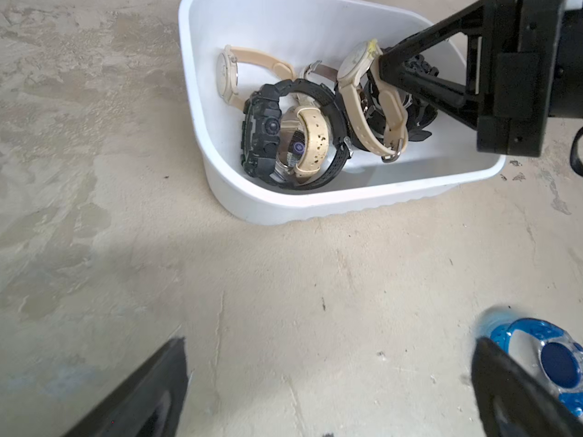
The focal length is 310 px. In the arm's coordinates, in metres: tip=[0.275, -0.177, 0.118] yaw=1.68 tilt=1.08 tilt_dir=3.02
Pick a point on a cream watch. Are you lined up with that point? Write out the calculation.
Cream watch: pixel (360, 61)
Where the gripper would land if it went straight down: (261, 365)
Offset right in the picture ≈ 0.033 m
Offset up in the picture ≈ 0.172 m
Picture right, in the arm's axes = (cos(yaw), sin(yaw)) = (cos(1.68), sin(1.68)) = (-0.109, 0.994)
Picture up, in the arm's axes = (-sin(yaw), cos(yaw)) = (-0.994, -0.109)
Move = offset right * picture right + offset up * picture up = 0.033 * (-0.109, 0.994) + 0.172 * (-0.994, -0.109) = (-0.175, 0.014) m
Goal = tip + move = (0.275, -0.177) + (-0.175, 0.014) = (0.100, -0.163) m
Distance to move = sqrt((-0.175)^2 + 0.014^2) = 0.176 m
Lined up (within 0.02 m)? 0.176 >= 0.02, so no
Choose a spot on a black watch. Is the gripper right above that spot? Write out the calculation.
Black watch: pixel (261, 125)
Where the gripper would land if it went straight down: (261, 365)
Offset right in the picture ≈ -0.025 m
Offset up in the picture ≈ 0.117 m
Picture right, in the arm's axes = (cos(yaw), sin(yaw)) = (cos(1.68), sin(1.68)) = (-0.109, 0.994)
Picture up, in the arm's axes = (-sin(yaw), cos(yaw)) = (-0.994, -0.109)
Move = offset right * picture right + offset up * picture up = -0.025 * (-0.109, 0.994) + 0.117 * (-0.994, -0.109) = (-0.114, -0.038) m
Goal = tip + move = (0.275, -0.177) + (-0.114, -0.038) = (0.161, -0.215) m
Distance to move = sqrt((-0.114)^2 + (-0.038)^2) = 0.120 m
Lined up (within 0.02 m)? 0.120 >= 0.02, so no
